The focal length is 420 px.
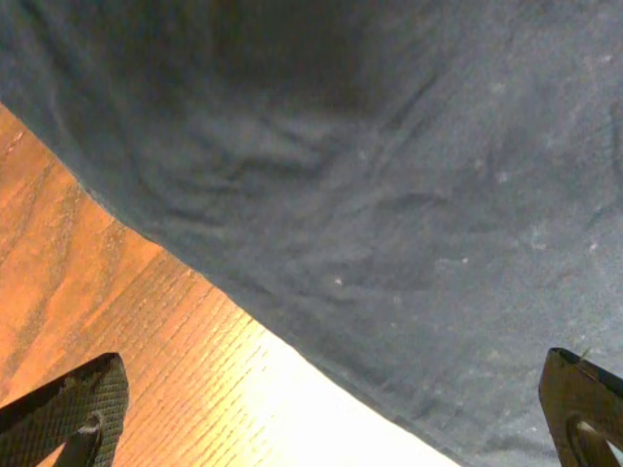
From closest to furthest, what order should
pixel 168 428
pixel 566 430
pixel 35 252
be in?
pixel 566 430
pixel 35 252
pixel 168 428

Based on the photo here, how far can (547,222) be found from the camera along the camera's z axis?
181 mm

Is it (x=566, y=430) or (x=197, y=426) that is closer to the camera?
(x=566, y=430)

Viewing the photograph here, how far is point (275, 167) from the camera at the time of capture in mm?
179

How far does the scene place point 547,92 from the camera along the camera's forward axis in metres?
0.17

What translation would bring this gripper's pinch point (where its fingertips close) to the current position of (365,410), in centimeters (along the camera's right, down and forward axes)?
(2.3, 5.4, 11.3)

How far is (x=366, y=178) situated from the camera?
179 mm

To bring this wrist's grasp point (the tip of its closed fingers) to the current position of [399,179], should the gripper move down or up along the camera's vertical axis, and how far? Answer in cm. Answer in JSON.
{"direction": "up", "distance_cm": 5.7}

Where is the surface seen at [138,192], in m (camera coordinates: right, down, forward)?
(-0.074, -0.018, 0.184)

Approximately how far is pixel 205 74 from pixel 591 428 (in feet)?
0.55

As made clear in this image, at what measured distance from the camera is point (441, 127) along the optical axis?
17.3 centimetres

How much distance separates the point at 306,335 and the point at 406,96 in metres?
0.12

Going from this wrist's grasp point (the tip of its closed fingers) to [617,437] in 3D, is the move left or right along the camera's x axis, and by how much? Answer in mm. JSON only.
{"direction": "right", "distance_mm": 45}

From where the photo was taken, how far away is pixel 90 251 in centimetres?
19.2

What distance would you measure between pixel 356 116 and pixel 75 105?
0.12m

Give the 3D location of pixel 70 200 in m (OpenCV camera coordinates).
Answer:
(-0.105, -0.014, 0.187)

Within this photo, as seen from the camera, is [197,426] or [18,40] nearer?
[18,40]

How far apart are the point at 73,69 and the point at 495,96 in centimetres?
17.2

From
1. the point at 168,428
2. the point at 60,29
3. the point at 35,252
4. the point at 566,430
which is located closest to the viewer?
the point at 566,430

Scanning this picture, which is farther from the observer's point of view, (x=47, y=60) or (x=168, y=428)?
(x=168, y=428)

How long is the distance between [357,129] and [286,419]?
145mm

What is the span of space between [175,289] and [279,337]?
0.05 metres

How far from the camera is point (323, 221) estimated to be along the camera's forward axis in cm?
18.4

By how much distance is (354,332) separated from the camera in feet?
0.65

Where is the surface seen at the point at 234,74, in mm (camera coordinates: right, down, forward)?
(-31, -64, 170)

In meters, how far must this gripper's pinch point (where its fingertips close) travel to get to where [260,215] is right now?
0.10

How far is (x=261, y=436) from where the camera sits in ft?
0.70
